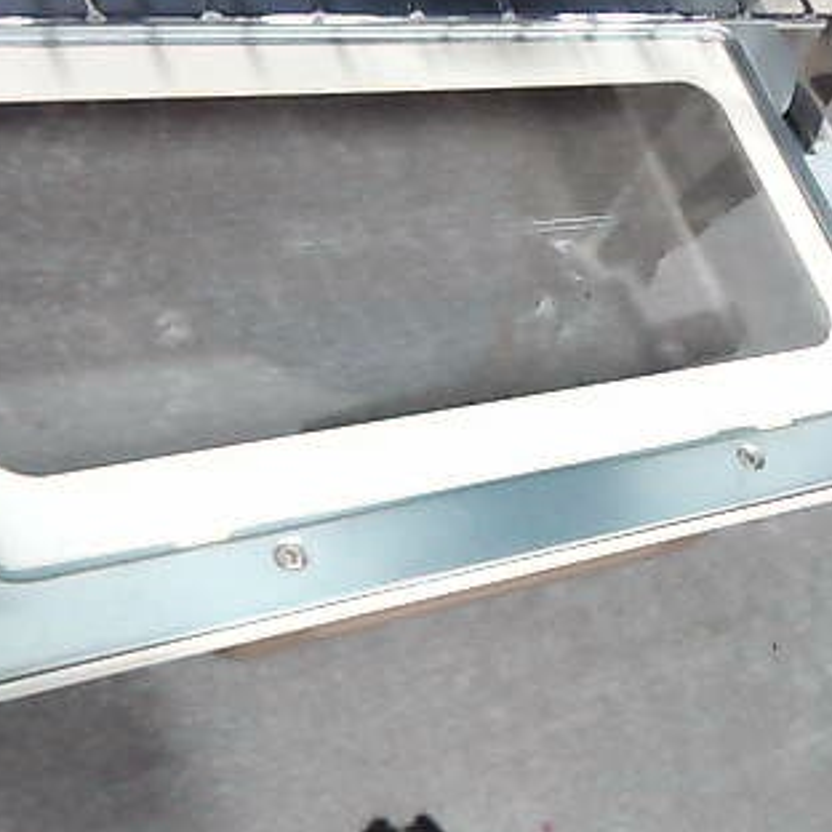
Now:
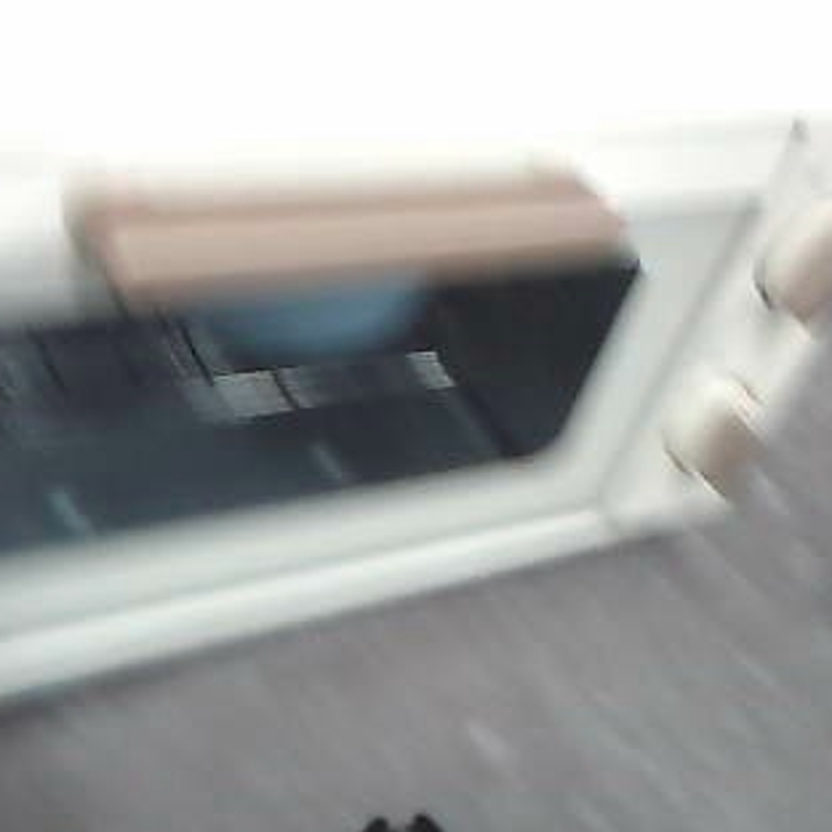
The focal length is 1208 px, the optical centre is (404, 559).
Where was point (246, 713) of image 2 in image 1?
[287, 177]
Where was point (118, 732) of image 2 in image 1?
[128, 170]
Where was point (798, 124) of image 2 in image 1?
out of view
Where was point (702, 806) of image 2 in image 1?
hidden
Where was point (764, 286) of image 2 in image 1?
out of view
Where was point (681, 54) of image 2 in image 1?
out of view
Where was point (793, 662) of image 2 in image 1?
out of view
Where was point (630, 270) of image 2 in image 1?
out of view
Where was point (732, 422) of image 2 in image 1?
out of view
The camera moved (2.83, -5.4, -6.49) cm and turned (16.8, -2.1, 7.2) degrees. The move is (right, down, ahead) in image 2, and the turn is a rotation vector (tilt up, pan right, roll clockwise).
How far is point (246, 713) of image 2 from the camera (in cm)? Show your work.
In image 1: (287, 177)
Lens distortion: small
Without the rotation = (287, 177) rotated by (-16.8, 2.1, -7.2) degrees = (313, 557)
Disparity in y = 557 - 713 = -156 px
Pixels from centre = 557 - 559 = -2 px
Depth = (focal length * move down - pixels from centre * move ahead) / disparity = (1208 * (-5.4) - (-2) * (-6.49)) / (-156) = (-6523.2 - 12.98) / (-156) = -6536.18 / (-156) = 41.9 cm
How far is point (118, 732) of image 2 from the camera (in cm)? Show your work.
In image 1: (128, 170)
Lens distortion: small
Without the rotation = (128, 170) rotated by (-16.8, 2.1, -7.2) degrees = (163, 570)
Disparity in y = 570 - 732 = -162 px
Pixels from centre = 570 - 559 = 11 px
Depth = (focal length * move down - pixels from centre * move ahead) / disparity = (1208 * (-5.4) - 11 * (-6.49)) / (-162) = (-6523.2 - (-71.39)) / (-162) = -6451.81 / (-162) = 39.8 cm
